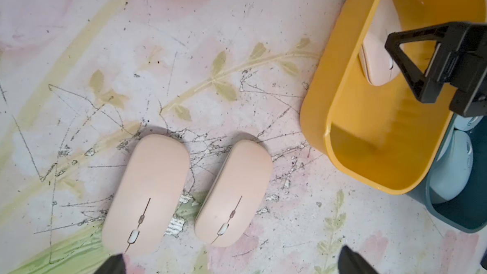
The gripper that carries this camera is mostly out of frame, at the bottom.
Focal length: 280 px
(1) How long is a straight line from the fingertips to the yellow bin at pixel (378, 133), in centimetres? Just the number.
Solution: 33.2
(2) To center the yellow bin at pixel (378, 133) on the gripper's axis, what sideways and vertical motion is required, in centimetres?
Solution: right by 19.0, then down by 9.8
